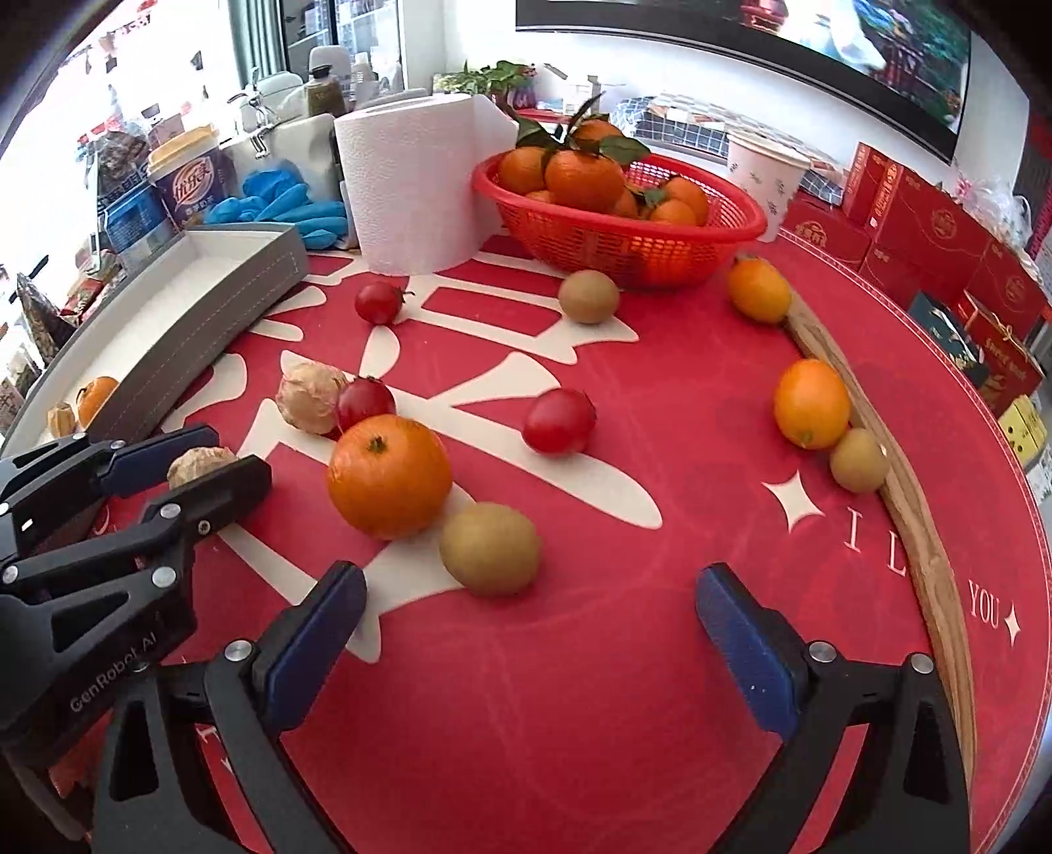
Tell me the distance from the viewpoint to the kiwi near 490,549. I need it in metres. Roughly 0.097 metres from the viewpoint.
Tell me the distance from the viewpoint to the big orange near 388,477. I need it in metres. Roughly 0.101 metres from the viewpoint.
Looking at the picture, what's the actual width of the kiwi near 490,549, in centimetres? 2.7 centimetres
